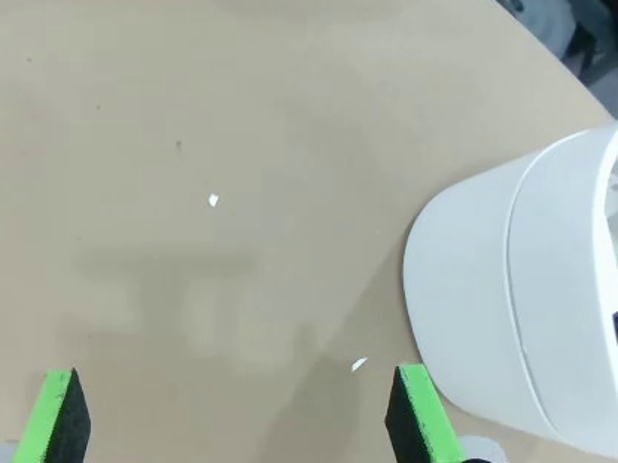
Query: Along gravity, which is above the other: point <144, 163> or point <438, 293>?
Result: point <438, 293>
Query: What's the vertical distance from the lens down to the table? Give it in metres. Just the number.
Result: 0.251
